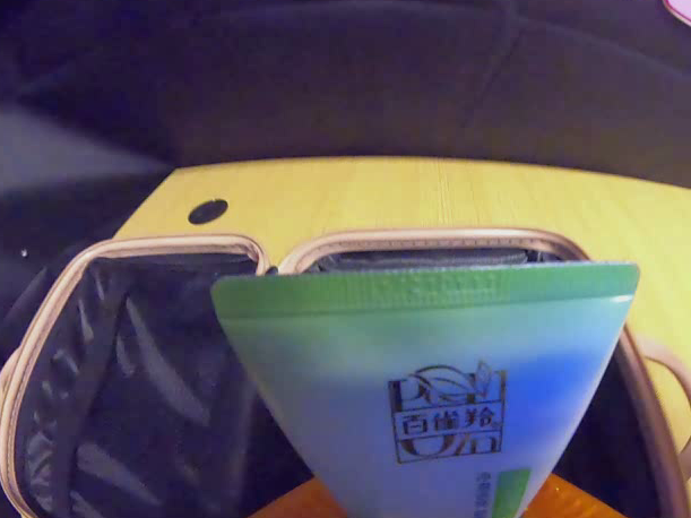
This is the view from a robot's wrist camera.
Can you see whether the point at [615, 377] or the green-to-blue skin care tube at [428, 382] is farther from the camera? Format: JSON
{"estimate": "point at [615, 377]"}

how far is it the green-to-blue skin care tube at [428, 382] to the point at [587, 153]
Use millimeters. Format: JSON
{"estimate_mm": 512}

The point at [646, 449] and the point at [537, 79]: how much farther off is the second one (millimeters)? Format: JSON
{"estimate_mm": 221}

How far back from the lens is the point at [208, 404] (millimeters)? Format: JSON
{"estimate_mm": 203}

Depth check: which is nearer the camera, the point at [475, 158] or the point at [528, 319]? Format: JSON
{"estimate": "point at [528, 319]"}

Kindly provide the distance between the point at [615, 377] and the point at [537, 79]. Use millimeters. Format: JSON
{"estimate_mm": 370}

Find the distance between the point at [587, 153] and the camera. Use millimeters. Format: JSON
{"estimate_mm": 402}

